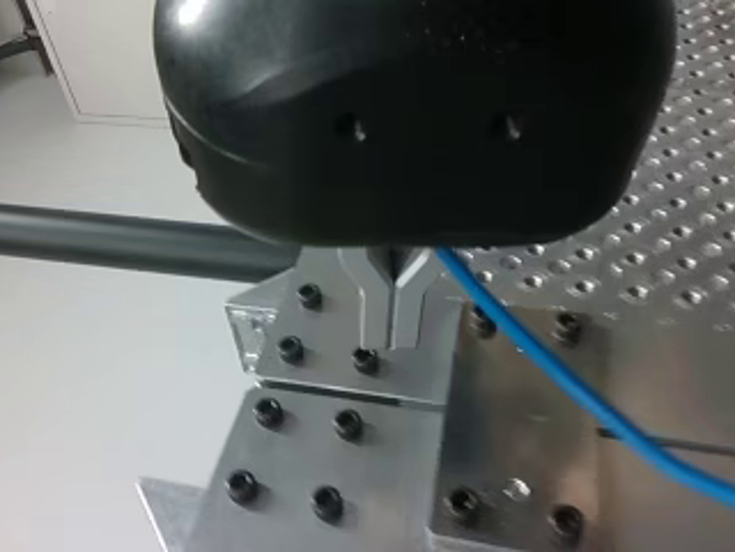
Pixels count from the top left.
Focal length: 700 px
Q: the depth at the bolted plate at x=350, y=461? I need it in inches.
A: About 9.3in.
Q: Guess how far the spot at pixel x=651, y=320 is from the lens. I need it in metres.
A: Around 0.274m.
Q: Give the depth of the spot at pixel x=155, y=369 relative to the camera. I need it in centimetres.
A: 121.8cm from the camera.
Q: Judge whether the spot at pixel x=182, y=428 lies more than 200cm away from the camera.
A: no
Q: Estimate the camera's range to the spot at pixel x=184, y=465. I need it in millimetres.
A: The camera is 1082mm from the spot at pixel x=184, y=465.
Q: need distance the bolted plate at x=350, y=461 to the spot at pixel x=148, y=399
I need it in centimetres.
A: approx 101.9cm
